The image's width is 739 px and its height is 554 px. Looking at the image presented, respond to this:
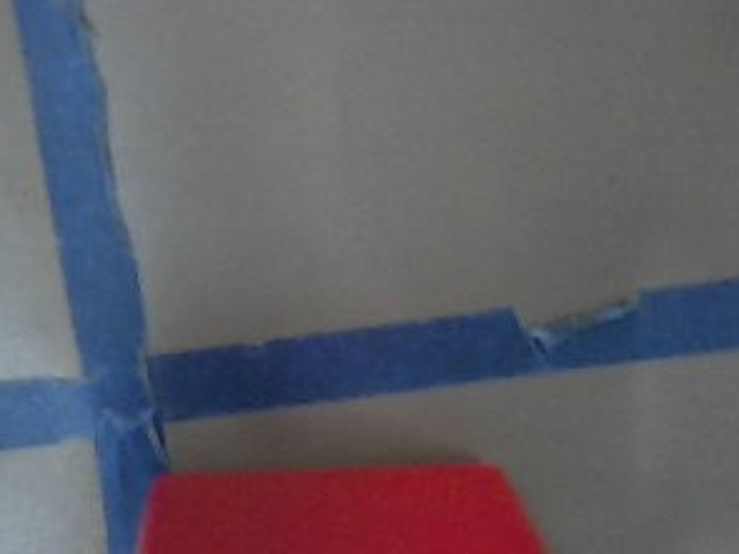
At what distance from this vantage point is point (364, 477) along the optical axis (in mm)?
155

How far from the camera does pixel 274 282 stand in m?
0.15

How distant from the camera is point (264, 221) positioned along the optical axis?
0.501 feet

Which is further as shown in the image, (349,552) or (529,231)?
(529,231)

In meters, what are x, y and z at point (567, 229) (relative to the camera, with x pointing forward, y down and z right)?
(0.157, -0.006, 0.026)

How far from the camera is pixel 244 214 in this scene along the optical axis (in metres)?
0.15

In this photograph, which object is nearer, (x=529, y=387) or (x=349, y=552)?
(x=349, y=552)

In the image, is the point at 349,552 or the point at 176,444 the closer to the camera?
the point at 349,552

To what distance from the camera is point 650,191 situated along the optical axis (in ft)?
0.52

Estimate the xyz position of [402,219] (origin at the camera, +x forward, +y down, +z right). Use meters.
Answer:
(0.154, -0.007, 0.004)

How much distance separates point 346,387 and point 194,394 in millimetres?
21

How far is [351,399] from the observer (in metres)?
0.16

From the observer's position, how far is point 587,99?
15.3 cm

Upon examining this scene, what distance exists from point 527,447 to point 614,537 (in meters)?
0.02

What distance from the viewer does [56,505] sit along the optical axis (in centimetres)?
15.9

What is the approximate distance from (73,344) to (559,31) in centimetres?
7.4

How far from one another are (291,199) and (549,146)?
3.4cm

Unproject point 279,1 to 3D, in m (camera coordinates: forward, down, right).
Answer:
(0.147, -0.034, -0.011)

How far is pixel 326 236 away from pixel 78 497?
0.05 meters

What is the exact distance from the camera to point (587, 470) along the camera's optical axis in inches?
6.50

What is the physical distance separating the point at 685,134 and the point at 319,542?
0.07m
